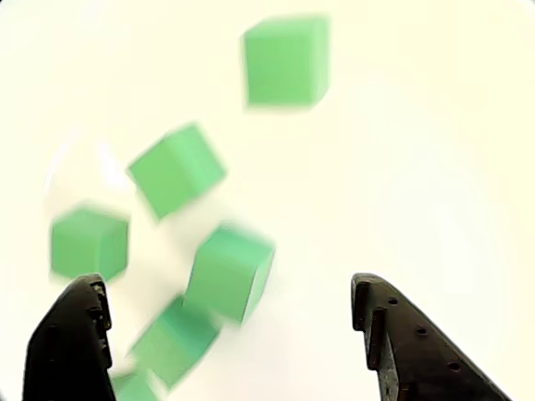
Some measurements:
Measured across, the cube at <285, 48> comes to 1.1 in.
